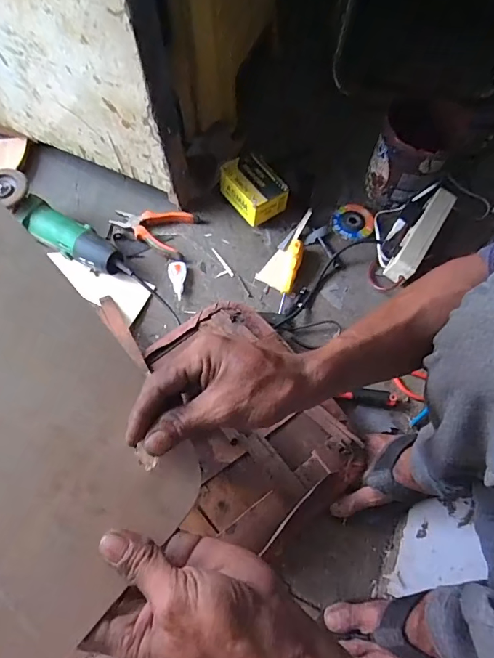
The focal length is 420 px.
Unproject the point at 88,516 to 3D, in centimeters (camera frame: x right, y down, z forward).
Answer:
(-10.3, 12.1, 26.3)

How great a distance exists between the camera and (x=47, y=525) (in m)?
0.249

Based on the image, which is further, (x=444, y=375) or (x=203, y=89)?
(x=203, y=89)

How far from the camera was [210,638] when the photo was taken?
0.221m

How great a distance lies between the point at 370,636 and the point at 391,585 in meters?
0.075

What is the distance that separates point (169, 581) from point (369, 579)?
1.453 ft

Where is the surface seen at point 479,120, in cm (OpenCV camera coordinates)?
(52.8, -47.0, 97.4)

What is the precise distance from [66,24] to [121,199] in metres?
0.283

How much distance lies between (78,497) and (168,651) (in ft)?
0.346

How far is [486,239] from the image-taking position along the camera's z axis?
2.790ft

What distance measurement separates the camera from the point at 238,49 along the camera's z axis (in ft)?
2.722

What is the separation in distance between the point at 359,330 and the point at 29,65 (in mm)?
661

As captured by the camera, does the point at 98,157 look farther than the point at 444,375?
Yes

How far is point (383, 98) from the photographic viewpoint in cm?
99.4

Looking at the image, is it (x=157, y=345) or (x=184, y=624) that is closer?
(x=184, y=624)

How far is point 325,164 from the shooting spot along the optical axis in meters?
1.005

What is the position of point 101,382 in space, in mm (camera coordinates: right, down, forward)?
(-112, 42, 318)

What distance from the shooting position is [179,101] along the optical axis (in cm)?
78.5

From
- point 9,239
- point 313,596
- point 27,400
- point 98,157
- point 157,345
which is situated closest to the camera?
point 27,400

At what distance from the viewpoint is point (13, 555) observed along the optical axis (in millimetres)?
233

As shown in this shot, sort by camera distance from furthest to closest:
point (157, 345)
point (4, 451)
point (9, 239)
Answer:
point (157, 345) → point (9, 239) → point (4, 451)

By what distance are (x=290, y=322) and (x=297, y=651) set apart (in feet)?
1.718

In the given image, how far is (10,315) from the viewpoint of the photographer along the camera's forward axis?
1.019ft
